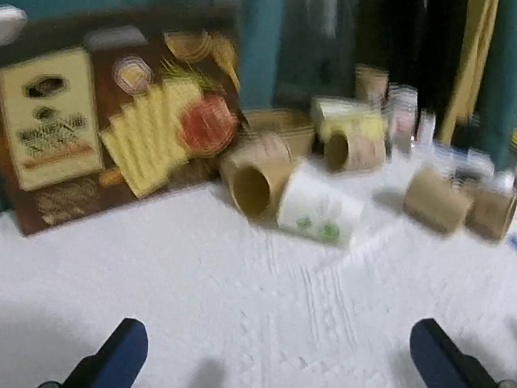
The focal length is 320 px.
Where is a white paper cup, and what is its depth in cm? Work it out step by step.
Location: (317, 211)
Edge pixels: (283, 194), (354, 230)
Apparent span = sqrt((354 - 283)^2 + (230 - 194)^2) = 80 px
Real span ≈ 8.4 cm
Distance from the camera = focal length * real span / apparent span = 320 * 8.4 / 80 = 33.6 cm
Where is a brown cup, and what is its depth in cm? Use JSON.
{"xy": [432, 199], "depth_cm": 37.6}
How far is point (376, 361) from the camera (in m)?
0.237
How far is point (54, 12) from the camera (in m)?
0.275
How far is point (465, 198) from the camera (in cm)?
35.9
